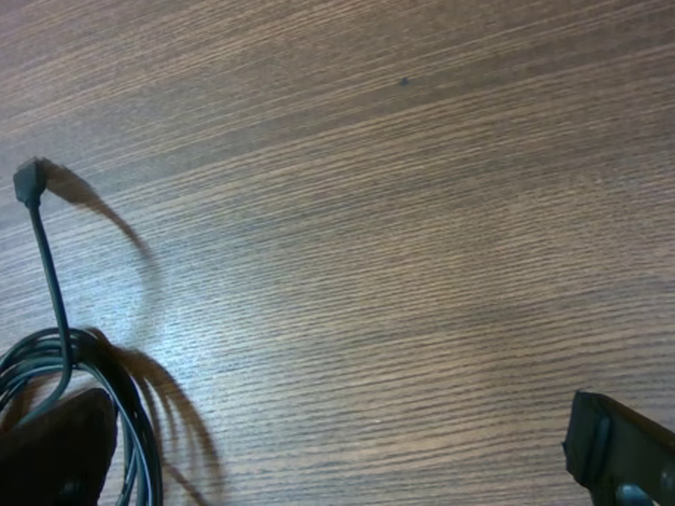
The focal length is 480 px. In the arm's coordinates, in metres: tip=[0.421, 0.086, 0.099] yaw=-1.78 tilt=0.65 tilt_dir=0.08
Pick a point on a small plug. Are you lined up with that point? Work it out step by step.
Small plug: at (31, 174)
Spot straight below the gripper: (405, 370)
Gap right in the picture ≈ -0.200 m
Gap up in the picture ≈ 0.099 m
Picture right, in the arm's axes = (cos(yaw), sin(yaw)) = (cos(-1.78), sin(-1.78)) = (-0.208, -0.978)
Picture up, in the arm's axes = (-sin(yaw), cos(yaw)) = (0.978, -0.208)
Move = gap right × picture right + gap up × picture up = -0.200 × (-0.208, -0.978) + 0.099 × (0.978, -0.208) = (0.138, 0.175) m
Goal = tip + move = (0.421, 0.086) + (0.138, 0.175) = (0.559, 0.261) m
Distance to move = √(0.138² + 0.175²) = 0.223 m
Lined up (within 0.02 m)? 0.223 ≥ 0.02, so no
